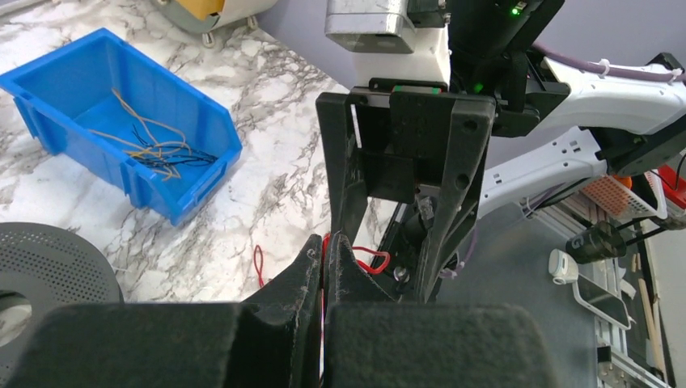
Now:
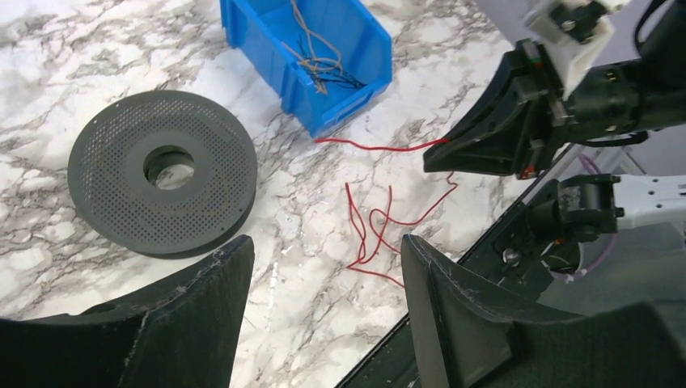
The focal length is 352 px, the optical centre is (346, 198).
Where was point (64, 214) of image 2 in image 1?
out of view
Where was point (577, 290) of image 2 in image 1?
[463, 281]
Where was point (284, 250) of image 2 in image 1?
hidden
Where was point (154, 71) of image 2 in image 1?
out of view
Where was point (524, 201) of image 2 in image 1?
[397, 220]
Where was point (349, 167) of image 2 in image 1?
[224, 243]
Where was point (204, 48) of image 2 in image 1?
[15, 163]
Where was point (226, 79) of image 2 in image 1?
[55, 190]
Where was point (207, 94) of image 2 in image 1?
[32, 214]
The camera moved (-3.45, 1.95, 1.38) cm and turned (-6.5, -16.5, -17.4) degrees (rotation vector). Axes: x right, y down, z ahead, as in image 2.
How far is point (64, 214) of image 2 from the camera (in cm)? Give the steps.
In image 1: out of view, so can't triangulate
Depth: about 41.7 cm
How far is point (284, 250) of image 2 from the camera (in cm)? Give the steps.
In image 1: hidden, so can't triangulate
Depth: about 47.5 cm
